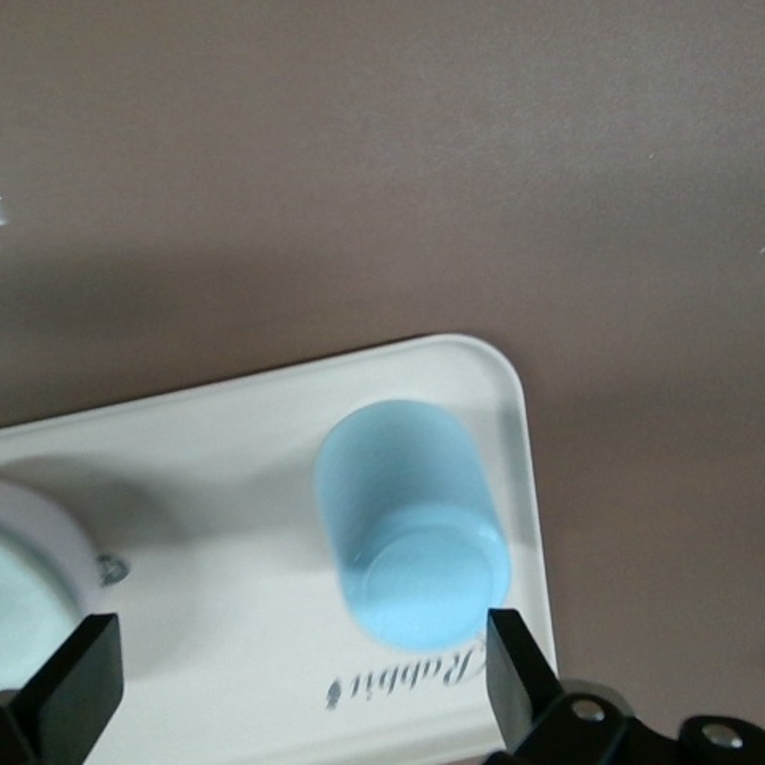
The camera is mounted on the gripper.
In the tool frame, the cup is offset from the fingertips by 0.03 m right, 0.02 m up and 0.03 m forward.
